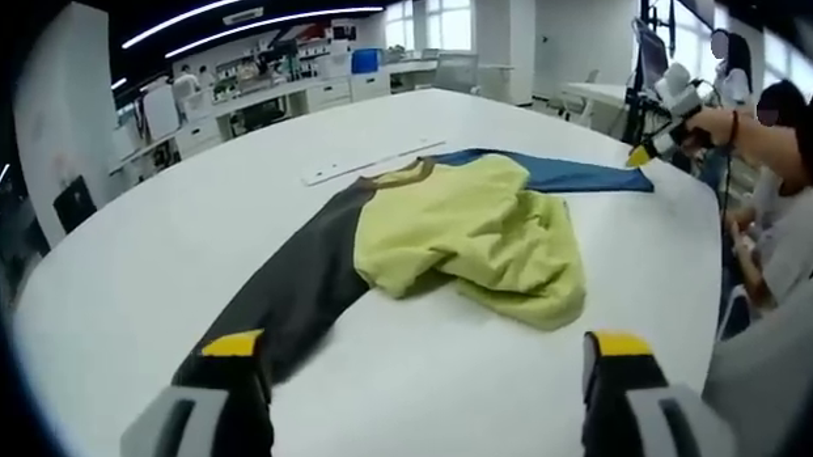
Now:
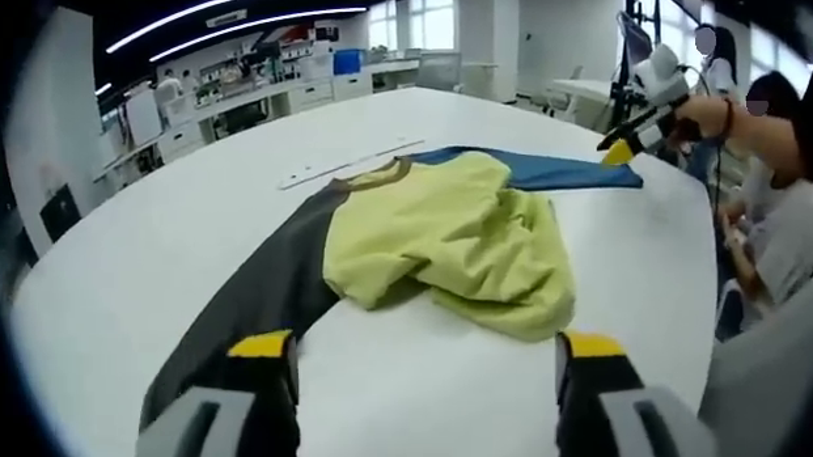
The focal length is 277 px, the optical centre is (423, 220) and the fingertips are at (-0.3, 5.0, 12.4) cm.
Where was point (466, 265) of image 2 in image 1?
[490, 258]
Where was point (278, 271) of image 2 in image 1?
[309, 263]
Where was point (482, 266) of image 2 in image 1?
[503, 260]
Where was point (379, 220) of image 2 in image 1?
[405, 217]
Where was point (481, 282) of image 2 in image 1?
[502, 274]
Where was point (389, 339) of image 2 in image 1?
[414, 328]
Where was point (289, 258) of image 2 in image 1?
[321, 250]
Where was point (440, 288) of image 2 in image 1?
[465, 279]
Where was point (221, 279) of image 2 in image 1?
[252, 271]
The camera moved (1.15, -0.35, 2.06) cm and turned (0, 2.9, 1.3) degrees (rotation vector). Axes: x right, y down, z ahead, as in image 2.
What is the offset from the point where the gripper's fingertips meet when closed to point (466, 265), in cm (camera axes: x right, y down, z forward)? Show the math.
Match in image 1: (490, 258)
Lens distortion: small
With the camera's turn undone = (490, 258) rotated by (0, -2.9, -1.3) degrees = (476, 256)
Disparity in x = 476 - 466 = 10 px
Pixels from centre = 476 - 423 = 53 px
Depth = (focal length · move right - pixels from centre · move ahead) / disparity = (277 · 1.15 - 53 · 2.06) / 10 = (318.55 - 109.18) / 10 = 209.37 / 10 = 20.9 cm
Right of the camera ≈ 3.4 cm
Down from the camera ≈ 3.5 cm
From the fingertips = (right, down, depth) - fingertips = (3.4, 3.5, 20.9) - (-0.3, 5.0, 12.4) = (3.7, -1.5, 8.5) cm
Between the fingers? no
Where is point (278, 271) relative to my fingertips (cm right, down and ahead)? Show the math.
Match in image 1: (309, 263)
Lens distortion: too large to triangulate
Depth ≈ 24.9 cm
Right of the camera ≈ -14.7 cm
Down from the camera ≈ 5.2 cm
From the fingertips = (right, down, depth) - fingertips = (-14.7, 5.2, 24.9) - (-0.3, 5.0, 12.4) = (-14.4, 0.2, 12.5) cm
Between the fingers? no
